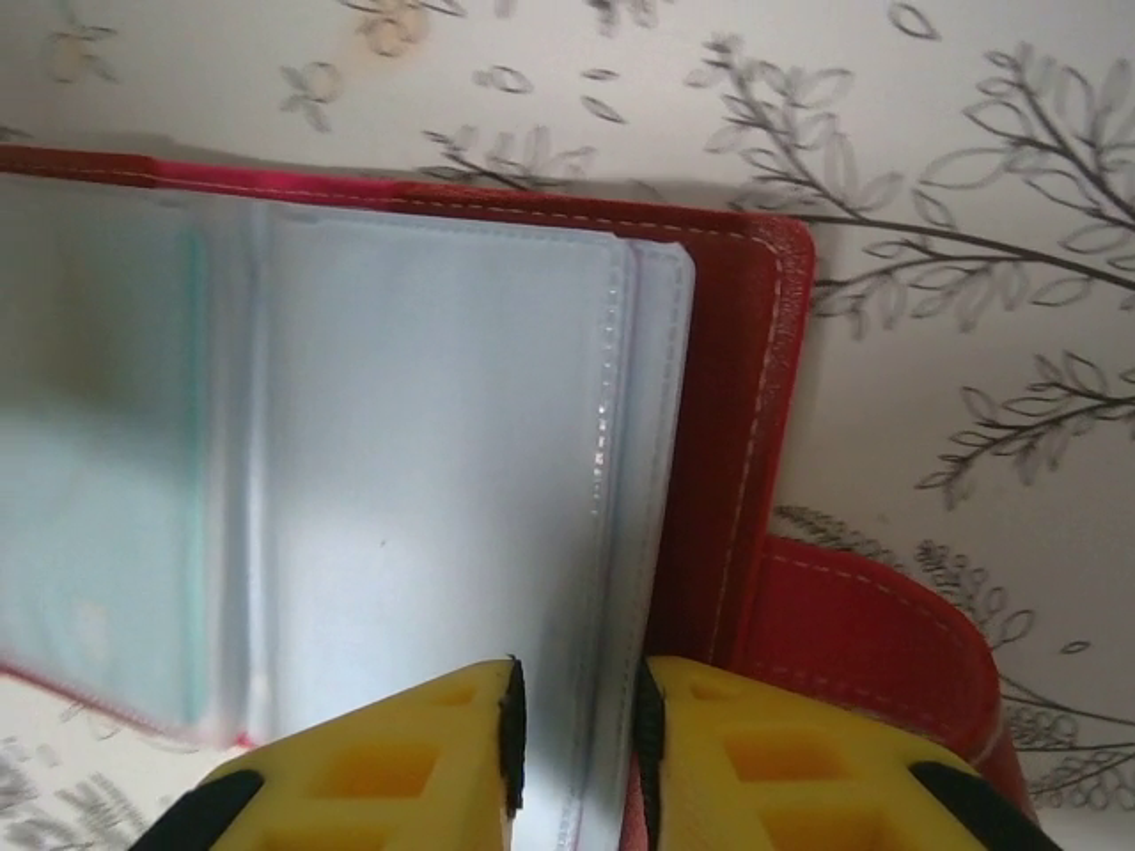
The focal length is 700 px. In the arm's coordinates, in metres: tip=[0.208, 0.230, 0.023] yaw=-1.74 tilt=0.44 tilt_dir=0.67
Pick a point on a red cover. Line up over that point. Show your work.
Red cover: at (825, 624)
Where the gripper would land: (589, 675)
Error right in the image ≈ 0.031 m
Error up in the image ≈ 0.008 m
Image right, in the arm's axes = (cos(yaw), sin(yaw)) = (cos(-1.74), sin(-1.74)) = (-0.168, -0.986)
Image up, in the arm's axes = (-sin(yaw), cos(yaw)) = (0.986, -0.168)
Move = error right * image right + error up * image up = 0.031 * (-0.168, -0.986) + 0.008 * (0.986, -0.168) = (0.003, -0.032) m
Goal = tip + move = (0.208, 0.230) + (0.003, -0.032) = (0.211, 0.198) m
Distance to move = sqrt(0.003^2 + (-0.032)^2) = 0.032 m
Already lined up (within 0.02 m)? 0.032 >= 0.02, so no
